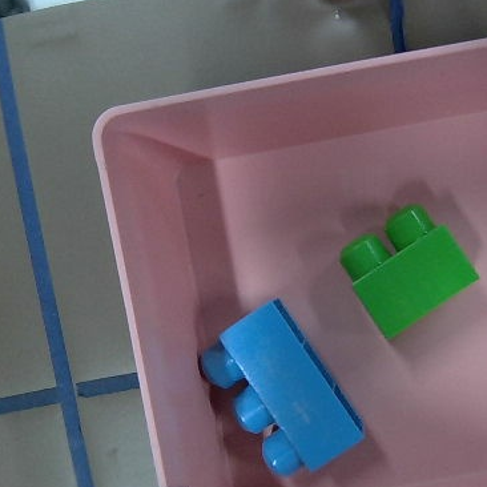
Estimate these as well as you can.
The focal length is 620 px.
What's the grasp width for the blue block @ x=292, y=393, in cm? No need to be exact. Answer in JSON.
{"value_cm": 6}
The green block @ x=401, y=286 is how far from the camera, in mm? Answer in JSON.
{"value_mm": 360}
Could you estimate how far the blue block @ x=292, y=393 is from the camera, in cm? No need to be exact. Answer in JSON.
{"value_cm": 36}
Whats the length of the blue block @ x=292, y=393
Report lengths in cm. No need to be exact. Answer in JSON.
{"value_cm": 10}
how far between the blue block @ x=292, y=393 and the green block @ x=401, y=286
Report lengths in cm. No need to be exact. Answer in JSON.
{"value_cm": 9}
